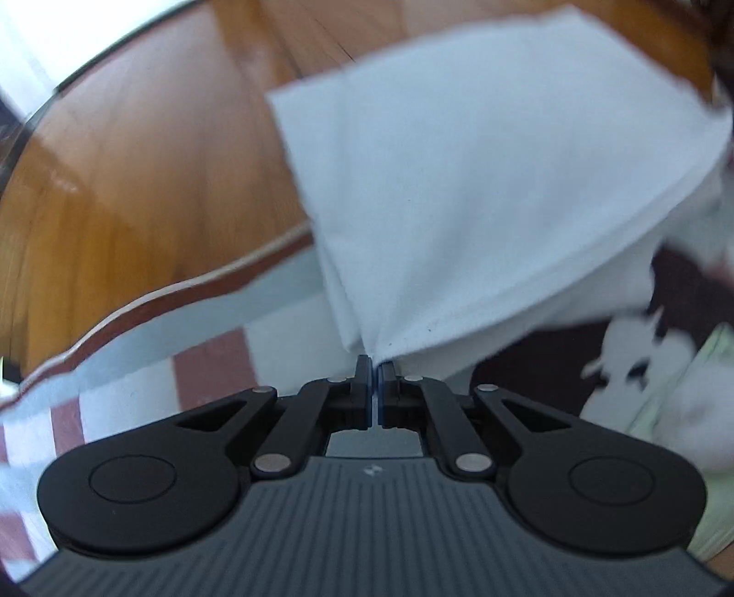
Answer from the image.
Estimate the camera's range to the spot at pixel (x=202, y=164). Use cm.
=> 29.1
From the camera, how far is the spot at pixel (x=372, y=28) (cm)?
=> 35.4
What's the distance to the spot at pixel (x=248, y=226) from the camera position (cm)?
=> 25.0
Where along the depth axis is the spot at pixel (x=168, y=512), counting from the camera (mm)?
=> 42
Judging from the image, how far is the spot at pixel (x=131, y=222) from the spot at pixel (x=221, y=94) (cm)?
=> 19.3
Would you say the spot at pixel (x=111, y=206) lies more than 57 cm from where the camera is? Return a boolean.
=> False
